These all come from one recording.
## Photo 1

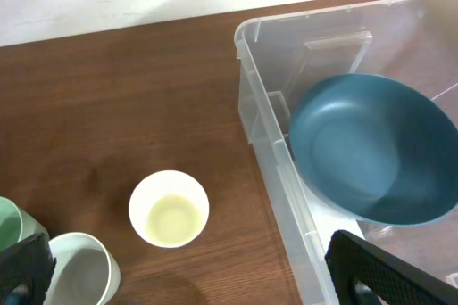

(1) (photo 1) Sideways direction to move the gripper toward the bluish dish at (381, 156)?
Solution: right
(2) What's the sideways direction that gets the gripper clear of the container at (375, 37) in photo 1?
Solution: left
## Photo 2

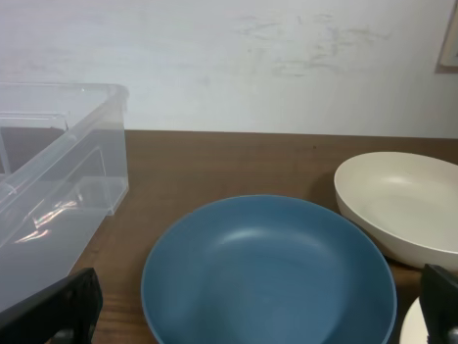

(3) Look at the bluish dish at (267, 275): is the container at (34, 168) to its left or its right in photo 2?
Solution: left
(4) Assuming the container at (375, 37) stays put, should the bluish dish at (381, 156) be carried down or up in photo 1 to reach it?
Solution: up
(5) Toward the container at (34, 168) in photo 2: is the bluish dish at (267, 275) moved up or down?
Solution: up
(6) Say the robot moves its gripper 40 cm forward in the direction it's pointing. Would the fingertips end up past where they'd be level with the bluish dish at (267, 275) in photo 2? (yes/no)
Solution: yes
